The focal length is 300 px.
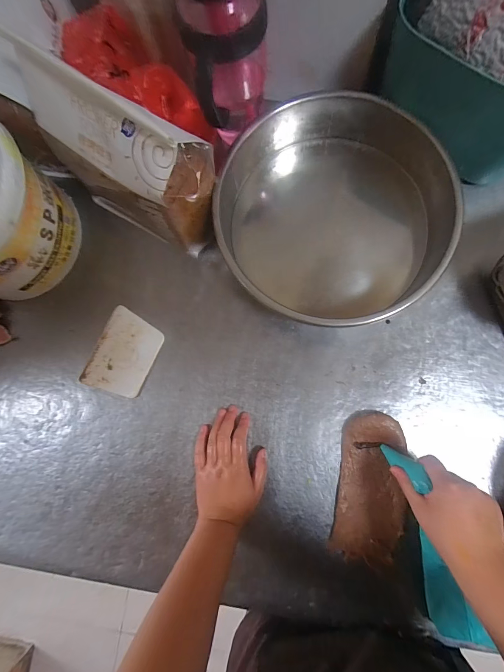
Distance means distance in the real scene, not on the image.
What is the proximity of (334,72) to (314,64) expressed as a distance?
32 mm

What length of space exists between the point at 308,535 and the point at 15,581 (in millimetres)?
1446

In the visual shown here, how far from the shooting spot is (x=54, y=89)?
0.35 metres

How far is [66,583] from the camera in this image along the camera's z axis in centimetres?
123.9

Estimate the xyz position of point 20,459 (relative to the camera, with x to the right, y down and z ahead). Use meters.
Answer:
(-0.350, 0.190, 0.487)

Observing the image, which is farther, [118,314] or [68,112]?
[118,314]

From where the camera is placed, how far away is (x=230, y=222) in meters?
0.48

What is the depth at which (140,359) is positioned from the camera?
1.577 ft

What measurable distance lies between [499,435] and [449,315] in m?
0.19

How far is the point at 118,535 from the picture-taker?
18.01 inches

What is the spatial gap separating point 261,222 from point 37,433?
1.568 feet

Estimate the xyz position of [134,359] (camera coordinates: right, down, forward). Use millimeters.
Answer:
(-178, 38, 480)

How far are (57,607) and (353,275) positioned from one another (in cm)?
164.4

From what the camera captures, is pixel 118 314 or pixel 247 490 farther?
pixel 118 314

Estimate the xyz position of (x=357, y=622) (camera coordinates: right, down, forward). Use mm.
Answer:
(150, 405, 398)

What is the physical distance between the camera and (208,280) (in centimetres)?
48.8

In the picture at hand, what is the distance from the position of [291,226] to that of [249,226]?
0.223ft

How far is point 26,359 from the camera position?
1.643ft

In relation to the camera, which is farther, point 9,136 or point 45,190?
point 45,190

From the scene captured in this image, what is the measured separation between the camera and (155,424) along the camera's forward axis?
0.47 m

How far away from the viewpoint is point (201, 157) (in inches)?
14.81
